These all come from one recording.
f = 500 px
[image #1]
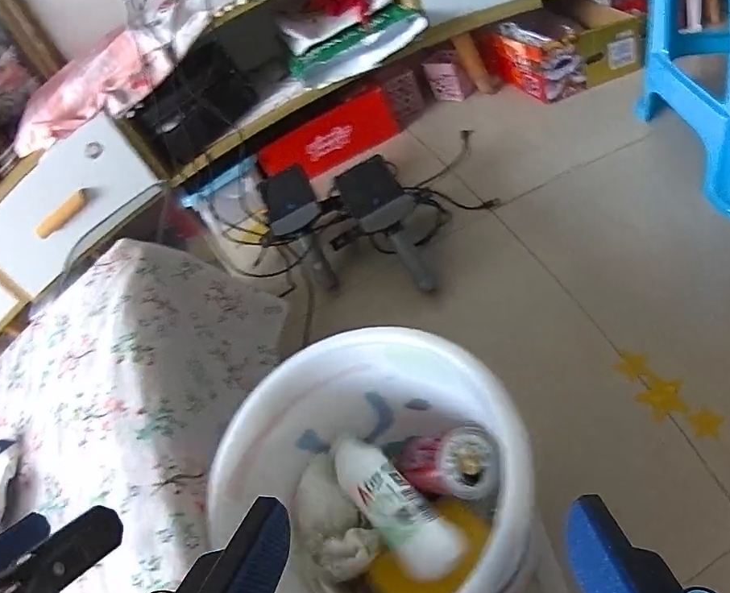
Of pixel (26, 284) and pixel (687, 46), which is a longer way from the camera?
Farther: pixel (26, 284)
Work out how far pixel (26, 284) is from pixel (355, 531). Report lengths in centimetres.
87.8 cm or so.
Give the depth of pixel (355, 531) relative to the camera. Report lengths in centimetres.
Maybe 31.2 cm.
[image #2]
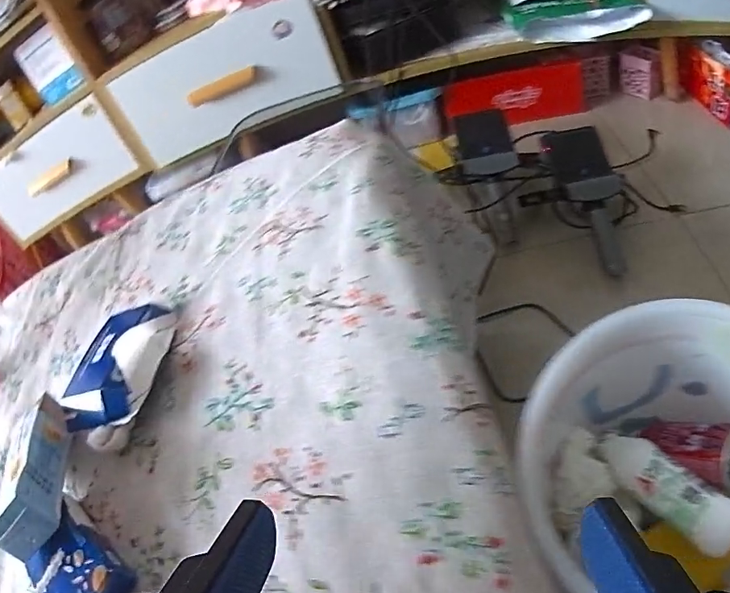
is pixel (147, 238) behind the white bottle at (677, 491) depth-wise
Yes.
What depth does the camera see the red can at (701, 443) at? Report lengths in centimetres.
That's 25.8 cm.
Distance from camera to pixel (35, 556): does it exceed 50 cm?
No.
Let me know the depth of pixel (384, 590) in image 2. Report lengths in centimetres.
Maybe 19.0 cm.
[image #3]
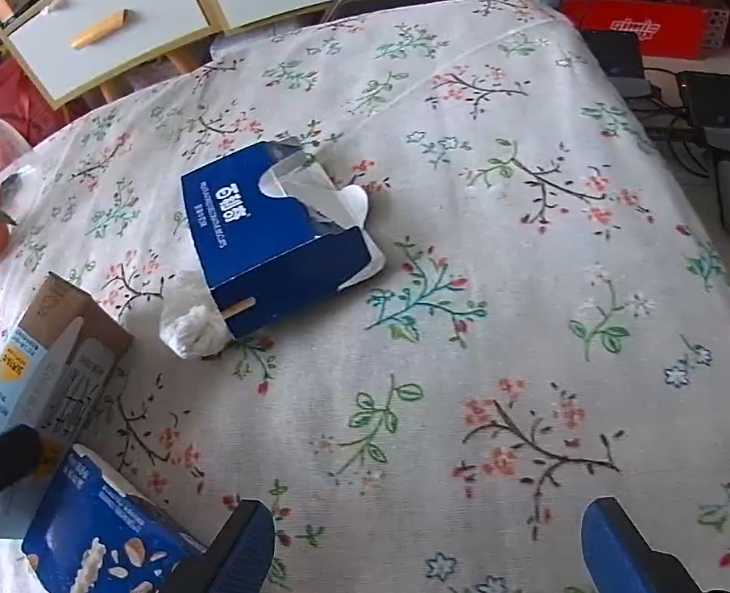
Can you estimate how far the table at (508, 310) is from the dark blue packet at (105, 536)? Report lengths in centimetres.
The distance is about 17.6 cm.
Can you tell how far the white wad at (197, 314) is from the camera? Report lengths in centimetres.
Around 19.8 cm.
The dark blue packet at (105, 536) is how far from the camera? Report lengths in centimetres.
It's about 15.1 cm away.
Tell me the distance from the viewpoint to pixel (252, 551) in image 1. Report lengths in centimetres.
About 8.7 cm from the camera.
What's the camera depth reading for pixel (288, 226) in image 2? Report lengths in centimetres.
About 37.5 cm.
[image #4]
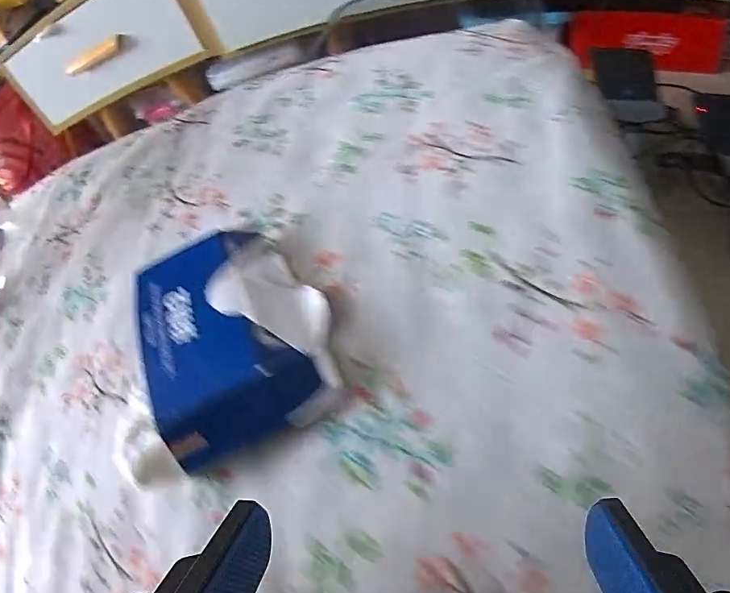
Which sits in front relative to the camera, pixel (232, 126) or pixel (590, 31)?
Pixel (232, 126) is closer.
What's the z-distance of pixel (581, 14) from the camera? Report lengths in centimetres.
Roughly 65.2 cm.
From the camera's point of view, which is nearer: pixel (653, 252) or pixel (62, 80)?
It looks like pixel (653, 252) is nearer.
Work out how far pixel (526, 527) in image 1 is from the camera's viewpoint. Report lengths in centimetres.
19.5 cm or so.
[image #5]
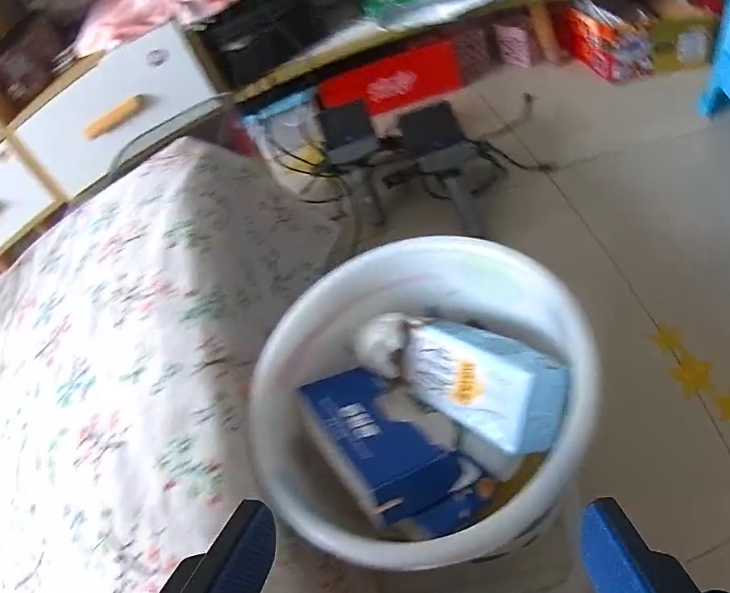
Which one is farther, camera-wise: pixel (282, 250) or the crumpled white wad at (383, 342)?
The farther one is pixel (282, 250).
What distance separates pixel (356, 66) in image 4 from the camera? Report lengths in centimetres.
About 30.8 cm from the camera.
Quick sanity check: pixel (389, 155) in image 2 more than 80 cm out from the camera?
No.
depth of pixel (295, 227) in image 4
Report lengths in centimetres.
Depth: 24.1 cm.
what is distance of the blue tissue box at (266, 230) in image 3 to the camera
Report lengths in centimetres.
Depth: 20.1 cm.
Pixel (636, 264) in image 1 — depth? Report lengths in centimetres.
The depth is 61.2 cm.
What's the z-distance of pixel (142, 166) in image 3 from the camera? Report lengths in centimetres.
It's about 30.9 cm away.
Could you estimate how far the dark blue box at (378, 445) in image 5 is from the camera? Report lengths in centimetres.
The dark blue box at (378, 445) in image 5 sits about 26.1 cm away.
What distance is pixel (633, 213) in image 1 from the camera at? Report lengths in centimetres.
67.0 cm.
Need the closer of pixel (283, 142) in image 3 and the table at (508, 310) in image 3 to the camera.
The table at (508, 310) in image 3.
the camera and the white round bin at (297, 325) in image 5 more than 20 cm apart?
Yes.
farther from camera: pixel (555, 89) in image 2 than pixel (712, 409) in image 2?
Yes.
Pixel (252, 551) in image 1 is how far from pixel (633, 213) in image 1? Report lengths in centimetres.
~74.5 cm
